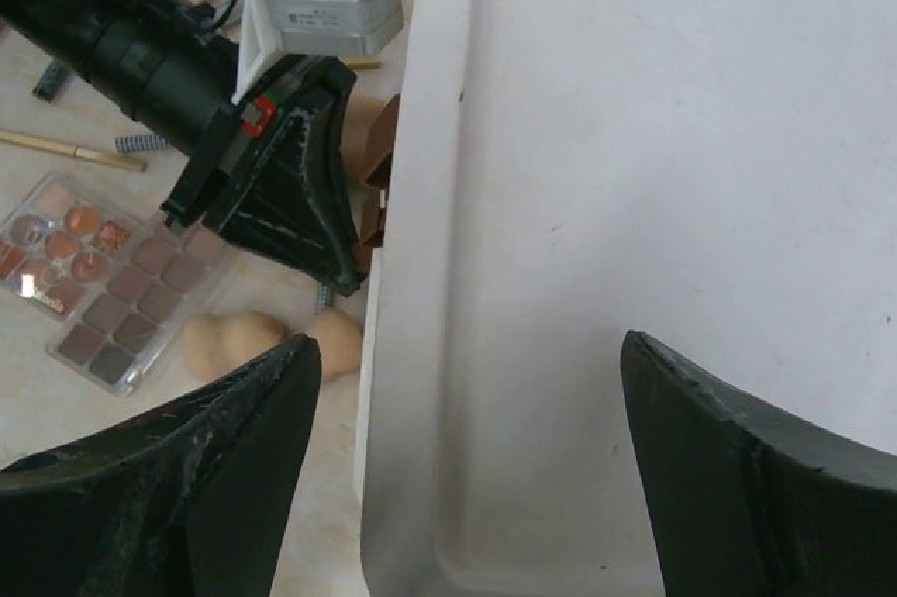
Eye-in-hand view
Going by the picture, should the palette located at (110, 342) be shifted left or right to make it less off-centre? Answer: Right.
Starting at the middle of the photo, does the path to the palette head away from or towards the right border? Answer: Away from.
